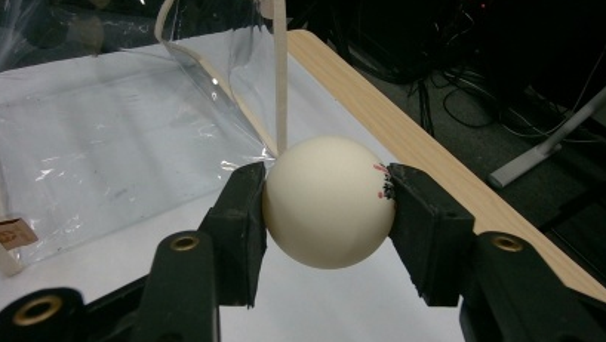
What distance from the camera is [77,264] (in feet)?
0.82

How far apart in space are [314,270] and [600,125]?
5.405 ft

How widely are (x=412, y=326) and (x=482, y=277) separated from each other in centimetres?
23.1

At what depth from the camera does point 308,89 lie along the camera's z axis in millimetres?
443

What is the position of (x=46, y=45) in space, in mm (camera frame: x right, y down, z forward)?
(-282, -139, 349)

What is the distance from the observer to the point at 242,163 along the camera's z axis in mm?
342

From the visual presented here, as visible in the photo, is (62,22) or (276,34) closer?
(276,34)

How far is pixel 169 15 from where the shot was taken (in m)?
0.37

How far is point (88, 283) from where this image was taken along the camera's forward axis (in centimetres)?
24.4

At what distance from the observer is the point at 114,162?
317mm

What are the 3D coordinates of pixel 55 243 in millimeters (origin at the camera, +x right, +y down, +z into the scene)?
(-202, 59, 259)

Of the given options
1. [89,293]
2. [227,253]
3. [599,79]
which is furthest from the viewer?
[599,79]

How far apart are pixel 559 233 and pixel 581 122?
1.443 feet

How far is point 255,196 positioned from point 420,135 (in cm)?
40.7

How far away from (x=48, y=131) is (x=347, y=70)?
1.328ft

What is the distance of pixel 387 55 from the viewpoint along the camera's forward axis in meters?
1.58

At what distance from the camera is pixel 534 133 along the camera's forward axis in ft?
4.81

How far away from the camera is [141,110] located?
14.43 inches

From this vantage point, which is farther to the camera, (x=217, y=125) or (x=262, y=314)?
(x=217, y=125)

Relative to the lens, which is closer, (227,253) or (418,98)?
(227,253)

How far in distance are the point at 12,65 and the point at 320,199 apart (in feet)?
1.47

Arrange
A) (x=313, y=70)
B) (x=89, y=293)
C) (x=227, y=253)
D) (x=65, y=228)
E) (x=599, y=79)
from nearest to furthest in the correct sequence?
(x=227, y=253), (x=89, y=293), (x=65, y=228), (x=313, y=70), (x=599, y=79)

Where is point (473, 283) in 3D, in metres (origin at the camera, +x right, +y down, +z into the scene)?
(0.036, 0.024, 0.069)
